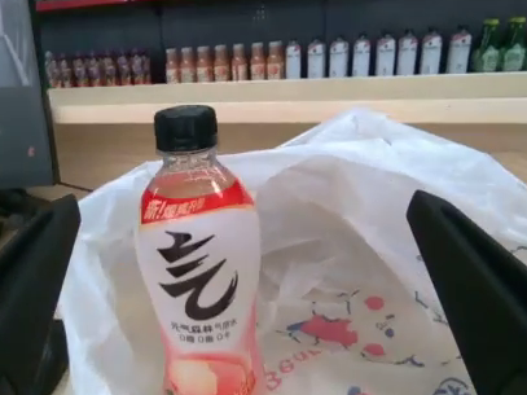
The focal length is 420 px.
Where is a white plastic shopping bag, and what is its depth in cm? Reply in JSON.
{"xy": [365, 378], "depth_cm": 31.1}
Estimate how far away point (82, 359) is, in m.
0.229
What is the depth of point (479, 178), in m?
0.263
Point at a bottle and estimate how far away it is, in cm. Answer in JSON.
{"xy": [198, 231], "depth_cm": 19.9}
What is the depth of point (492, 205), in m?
0.256
